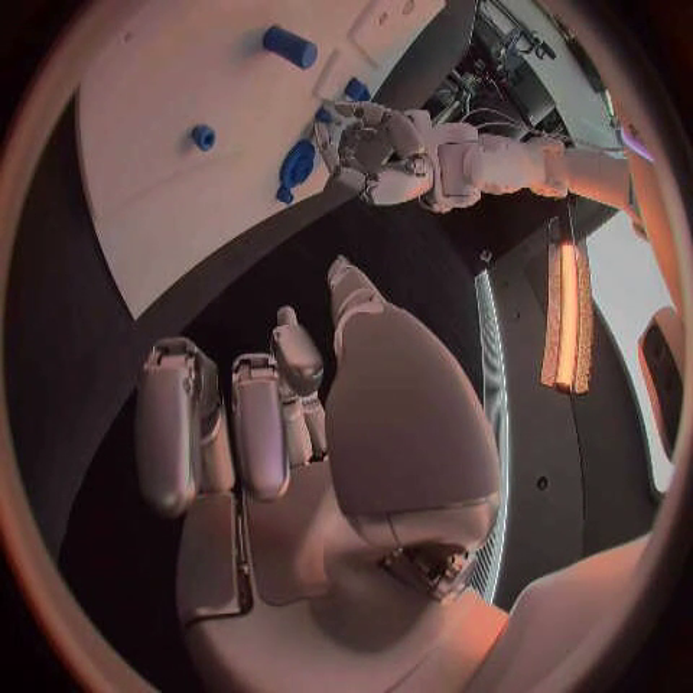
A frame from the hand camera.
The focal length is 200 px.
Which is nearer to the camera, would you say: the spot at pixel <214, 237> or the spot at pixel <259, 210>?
Of the spot at pixel <214, 237> and the spot at pixel <259, 210>, the lower depth value goes to the spot at pixel <214, 237>.
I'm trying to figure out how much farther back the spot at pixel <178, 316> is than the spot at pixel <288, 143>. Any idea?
The distance from the camera to the spot at pixel <178, 316> minus the distance to the spot at pixel <288, 143> comes out to 27 mm.
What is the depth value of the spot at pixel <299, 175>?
The spot at pixel <299, 175> appears at a camera distance of 217 mm.
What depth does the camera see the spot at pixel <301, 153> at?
In camera coordinates, the spot at pixel <301, 153> has a depth of 195 mm.
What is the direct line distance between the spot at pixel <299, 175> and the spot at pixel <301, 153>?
The actual distance between the spot at pixel <299, 175> and the spot at pixel <301, 153> is close to 25 mm.
